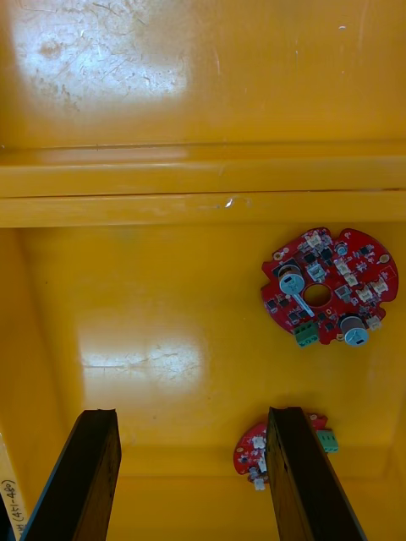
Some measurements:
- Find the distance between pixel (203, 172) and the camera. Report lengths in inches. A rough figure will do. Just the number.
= 6
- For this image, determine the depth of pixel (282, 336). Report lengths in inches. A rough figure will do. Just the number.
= 10
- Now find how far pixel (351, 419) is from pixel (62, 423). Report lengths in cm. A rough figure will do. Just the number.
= 26
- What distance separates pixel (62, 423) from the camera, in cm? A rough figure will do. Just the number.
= 30
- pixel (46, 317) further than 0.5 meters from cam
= no
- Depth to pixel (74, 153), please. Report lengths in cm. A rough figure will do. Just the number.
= 20
